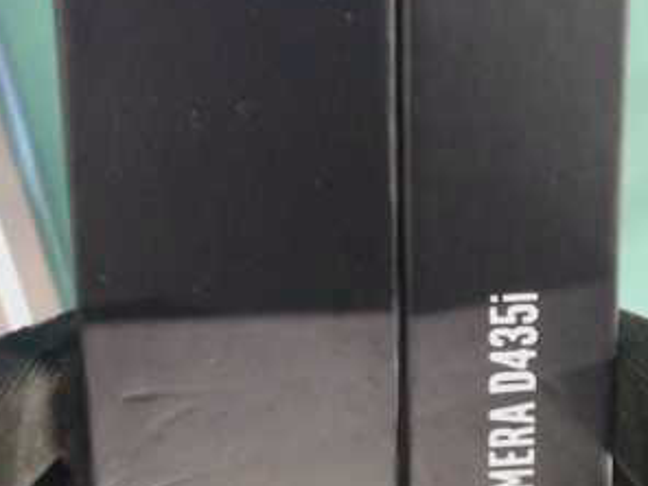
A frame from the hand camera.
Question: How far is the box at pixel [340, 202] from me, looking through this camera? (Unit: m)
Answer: 0.134

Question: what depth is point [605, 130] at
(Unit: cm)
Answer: 13.4

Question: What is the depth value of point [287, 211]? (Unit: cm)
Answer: 13.4

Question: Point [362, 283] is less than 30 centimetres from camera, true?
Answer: yes

